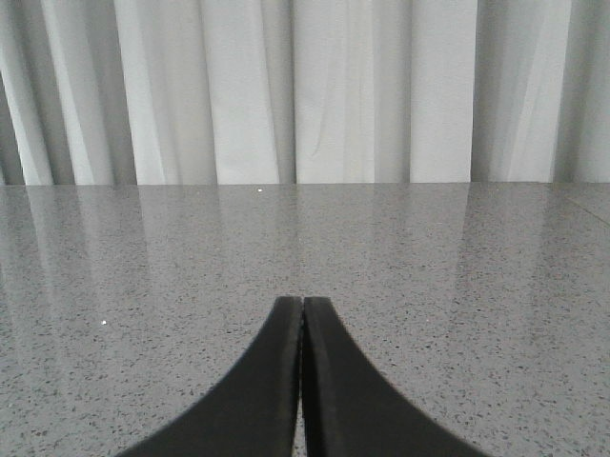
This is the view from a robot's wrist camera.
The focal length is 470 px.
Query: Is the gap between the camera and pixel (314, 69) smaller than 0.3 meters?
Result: no
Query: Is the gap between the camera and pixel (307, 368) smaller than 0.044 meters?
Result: no
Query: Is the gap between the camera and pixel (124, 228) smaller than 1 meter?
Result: yes
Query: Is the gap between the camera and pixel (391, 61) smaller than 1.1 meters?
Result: yes
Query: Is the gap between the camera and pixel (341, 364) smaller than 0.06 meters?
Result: no
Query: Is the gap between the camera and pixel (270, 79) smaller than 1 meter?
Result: yes
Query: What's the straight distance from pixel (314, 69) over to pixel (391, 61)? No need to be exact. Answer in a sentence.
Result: Measured point to point, pixel (314, 69) and pixel (391, 61) are 0.12 meters apart.
